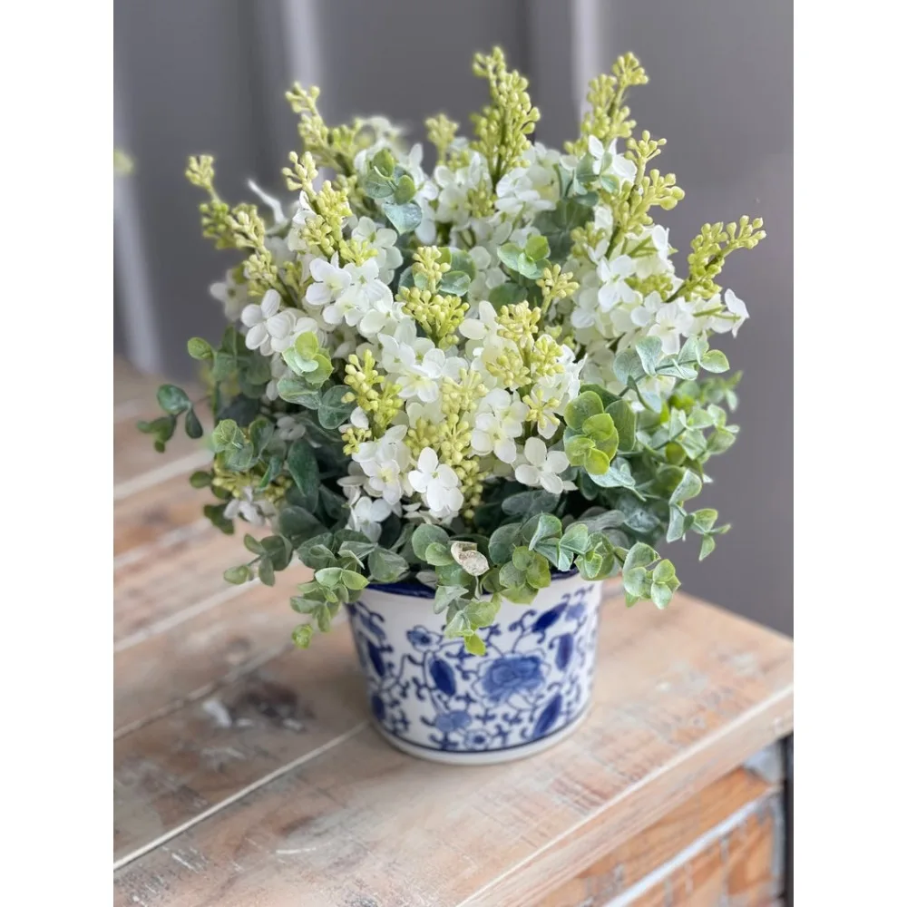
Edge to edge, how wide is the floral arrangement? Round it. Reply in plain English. Maybe 32 centimeters.
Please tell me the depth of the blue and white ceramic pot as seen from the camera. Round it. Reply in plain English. 101 centimeters.
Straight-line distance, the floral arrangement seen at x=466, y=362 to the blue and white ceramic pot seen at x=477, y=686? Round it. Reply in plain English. approx 20 centimeters
